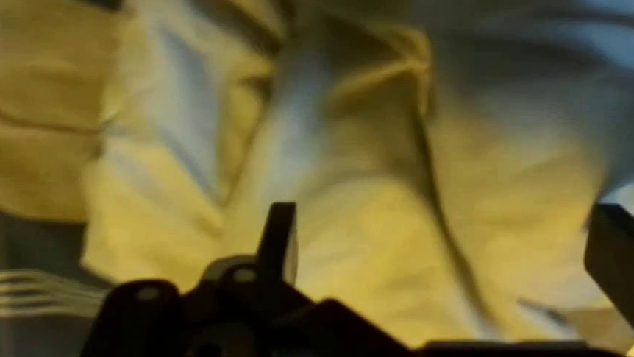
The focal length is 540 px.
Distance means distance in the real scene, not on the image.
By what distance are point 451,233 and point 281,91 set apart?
3.19 inches

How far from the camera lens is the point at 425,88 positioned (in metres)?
0.183

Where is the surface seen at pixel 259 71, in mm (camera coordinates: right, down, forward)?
(-20, -38, 192)

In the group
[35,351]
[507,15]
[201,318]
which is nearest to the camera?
[201,318]

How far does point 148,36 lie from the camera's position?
0.613 feet

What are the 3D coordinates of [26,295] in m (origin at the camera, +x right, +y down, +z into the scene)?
(-0.183, 0.074, 0.350)

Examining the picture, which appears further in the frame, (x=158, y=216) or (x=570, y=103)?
(x=158, y=216)

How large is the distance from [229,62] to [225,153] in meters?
0.033

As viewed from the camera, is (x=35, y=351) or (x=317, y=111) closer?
(x=317, y=111)

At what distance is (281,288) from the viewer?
0.112m

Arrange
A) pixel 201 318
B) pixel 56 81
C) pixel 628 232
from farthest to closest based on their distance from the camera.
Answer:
1. pixel 56 81
2. pixel 628 232
3. pixel 201 318

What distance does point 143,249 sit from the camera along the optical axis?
0.713 feet

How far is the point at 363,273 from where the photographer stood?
0.206 metres

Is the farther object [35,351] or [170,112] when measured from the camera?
[35,351]

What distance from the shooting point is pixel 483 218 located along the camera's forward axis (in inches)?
7.41

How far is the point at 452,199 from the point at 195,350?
4.32 inches

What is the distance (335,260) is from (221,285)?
0.312 ft

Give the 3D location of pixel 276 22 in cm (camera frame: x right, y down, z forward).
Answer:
(-1.4, -5.4, 18.7)

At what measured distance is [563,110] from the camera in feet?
0.546

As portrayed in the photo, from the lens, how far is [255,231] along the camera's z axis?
0.200m

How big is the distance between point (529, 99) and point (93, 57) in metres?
0.173

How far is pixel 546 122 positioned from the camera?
169 millimetres
